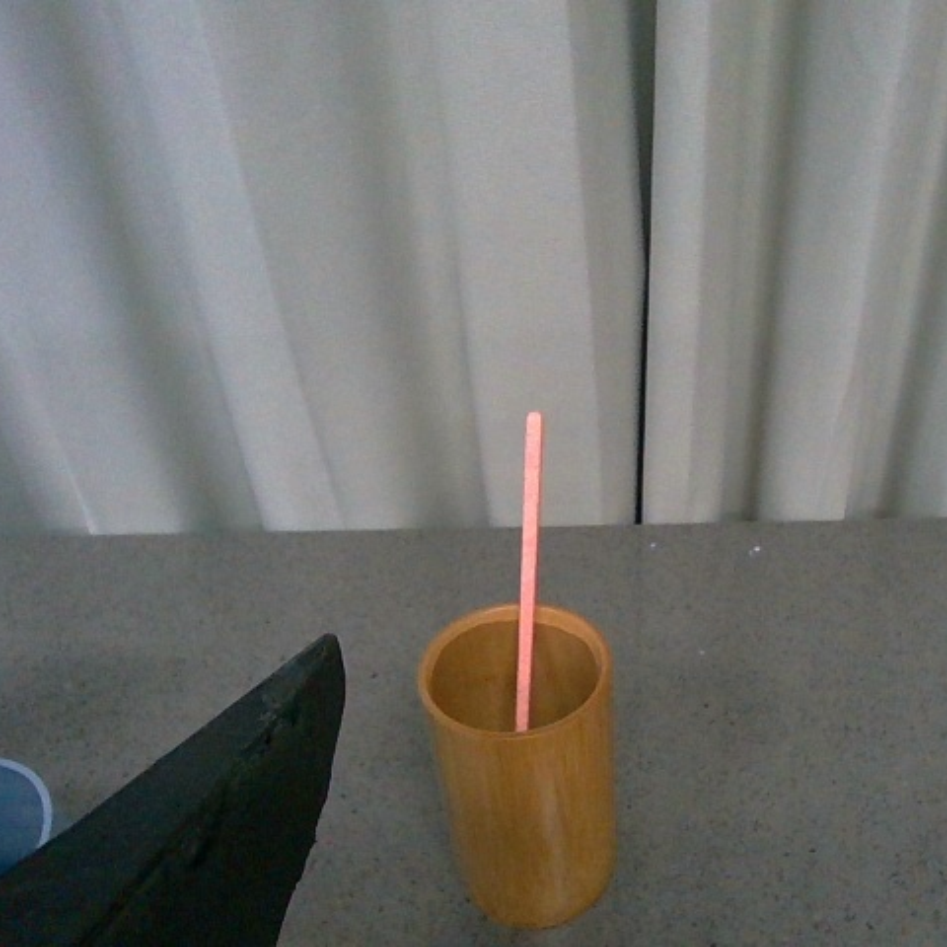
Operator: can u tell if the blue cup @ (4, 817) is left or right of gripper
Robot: left
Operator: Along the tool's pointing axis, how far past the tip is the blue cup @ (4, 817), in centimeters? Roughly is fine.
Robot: 15
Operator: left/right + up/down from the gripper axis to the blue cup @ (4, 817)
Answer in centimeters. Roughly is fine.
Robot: 27 left, 23 down
